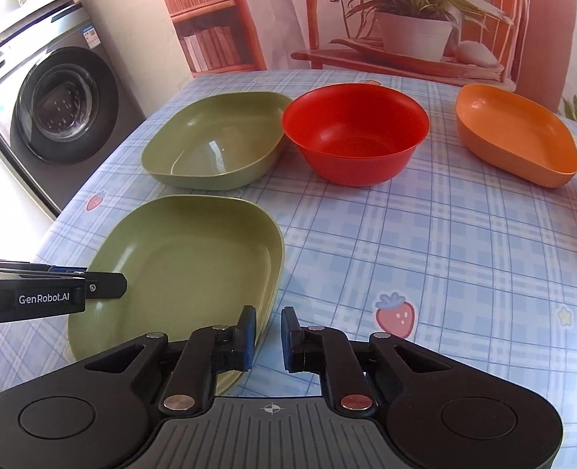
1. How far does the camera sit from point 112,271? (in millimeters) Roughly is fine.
180 mm.
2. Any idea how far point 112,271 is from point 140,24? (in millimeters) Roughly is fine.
1173 mm.
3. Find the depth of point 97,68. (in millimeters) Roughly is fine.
926 mm.
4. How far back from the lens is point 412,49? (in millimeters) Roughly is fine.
446 mm.
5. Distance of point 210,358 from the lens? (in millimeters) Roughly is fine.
74 mm.
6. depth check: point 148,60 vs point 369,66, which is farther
Point 148,60.
